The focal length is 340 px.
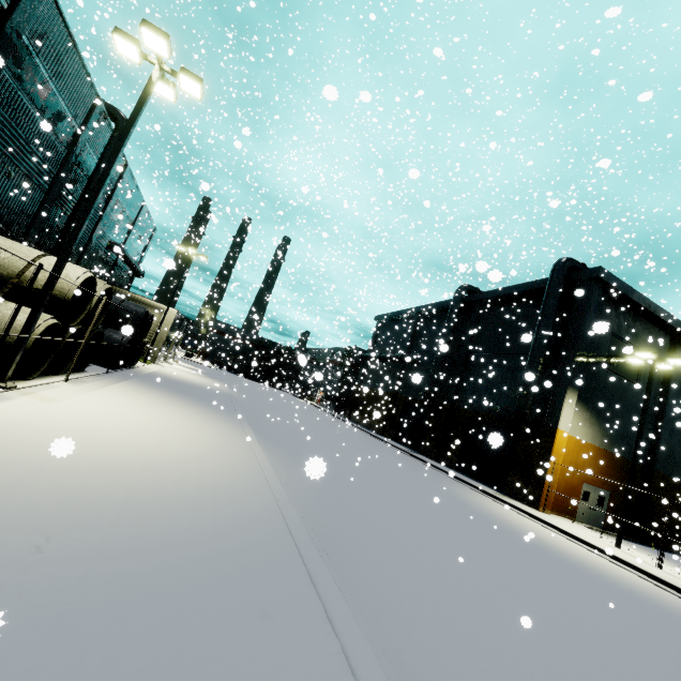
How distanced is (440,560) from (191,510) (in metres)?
5.55

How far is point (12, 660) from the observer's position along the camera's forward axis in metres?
2.26

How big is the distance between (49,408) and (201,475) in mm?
4024

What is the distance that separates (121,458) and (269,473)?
334cm

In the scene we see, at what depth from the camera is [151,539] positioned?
13.5 feet

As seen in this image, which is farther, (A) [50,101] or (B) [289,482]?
(A) [50,101]

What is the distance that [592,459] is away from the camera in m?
22.5

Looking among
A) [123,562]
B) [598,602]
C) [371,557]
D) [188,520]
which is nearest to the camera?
[123,562]

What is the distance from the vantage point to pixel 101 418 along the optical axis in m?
8.28

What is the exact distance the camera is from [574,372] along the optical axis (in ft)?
70.3

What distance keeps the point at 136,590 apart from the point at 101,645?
2.18 feet

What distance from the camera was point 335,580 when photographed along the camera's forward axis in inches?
197

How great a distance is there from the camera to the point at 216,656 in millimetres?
2836

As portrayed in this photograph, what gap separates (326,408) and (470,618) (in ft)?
171

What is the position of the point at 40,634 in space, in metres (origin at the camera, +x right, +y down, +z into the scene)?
(-2.19, 2.15, 2.49)

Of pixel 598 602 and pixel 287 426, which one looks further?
pixel 287 426

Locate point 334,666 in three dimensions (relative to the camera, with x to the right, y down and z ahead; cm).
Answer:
(-5, 301, 315)

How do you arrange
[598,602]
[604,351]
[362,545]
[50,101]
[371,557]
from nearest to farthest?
[371,557], [362,545], [598,602], [50,101], [604,351]

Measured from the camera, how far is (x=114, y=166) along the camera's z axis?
9.63 meters

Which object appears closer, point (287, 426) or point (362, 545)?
point (362, 545)

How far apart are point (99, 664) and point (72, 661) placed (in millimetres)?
175

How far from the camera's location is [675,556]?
18.8 ft

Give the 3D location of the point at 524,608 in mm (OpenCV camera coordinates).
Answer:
(3527, 5153, 6559)
